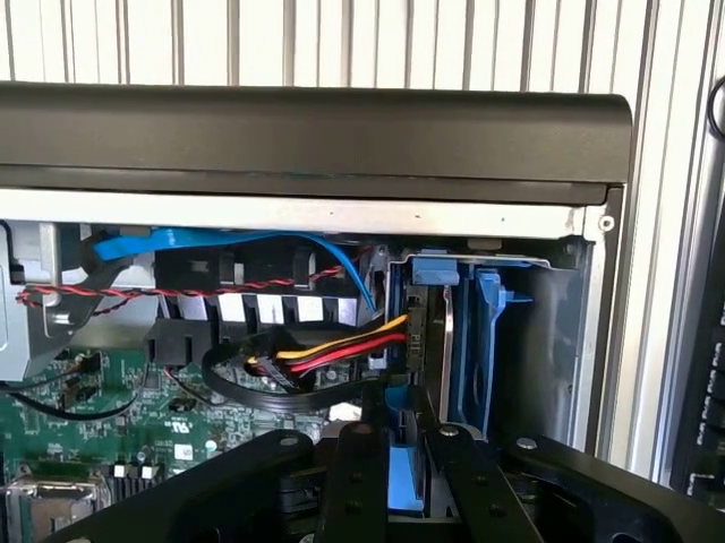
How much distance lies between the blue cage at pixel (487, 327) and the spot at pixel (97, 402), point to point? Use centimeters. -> 29.4 centimeters
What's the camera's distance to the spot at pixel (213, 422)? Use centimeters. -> 32.6 centimeters
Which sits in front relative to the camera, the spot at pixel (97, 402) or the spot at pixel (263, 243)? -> The spot at pixel (263, 243)
